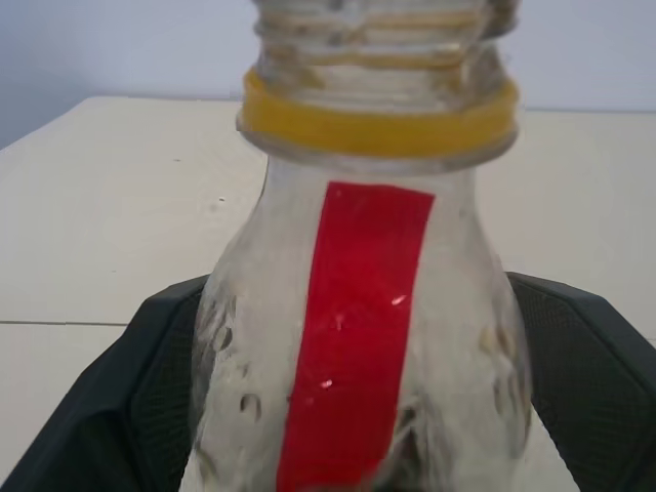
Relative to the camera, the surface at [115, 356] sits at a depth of 6.4 centimeters.
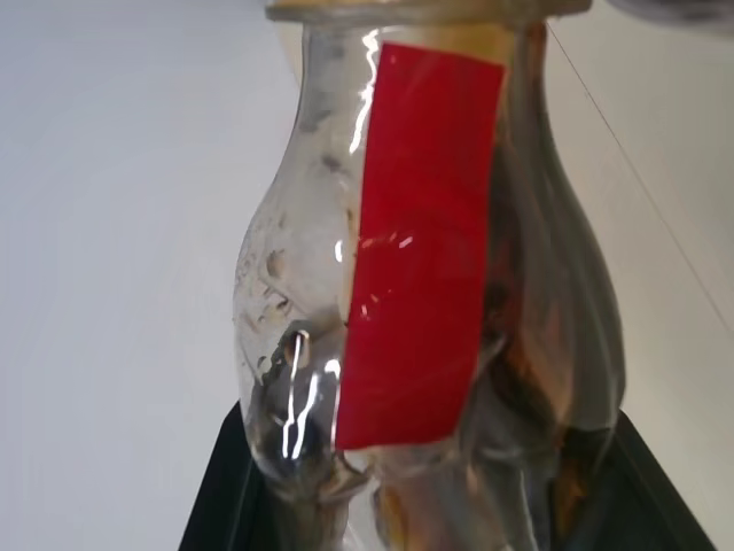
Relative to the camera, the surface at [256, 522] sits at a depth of 6.1 centimeters.
